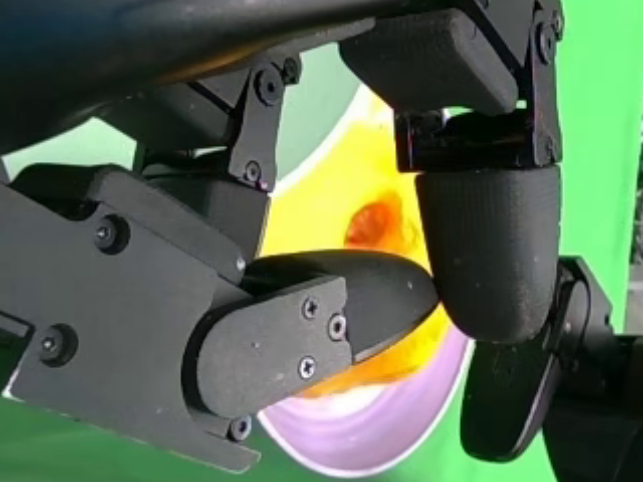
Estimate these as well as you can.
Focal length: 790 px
camera to the bread at pixel column 358, row 203 distance pls 318 millimeters
The plate at pixel column 386, row 426 nearer to the lens than point column 475, row 17? Return a boolean. False
Out of point column 218, row 318 and point column 631, row 171, which one is the farther away? Point column 631, row 171
How far away from the viewer does point column 236, row 356 sit? 103 millimeters
depth of point column 187, row 213 103 millimeters
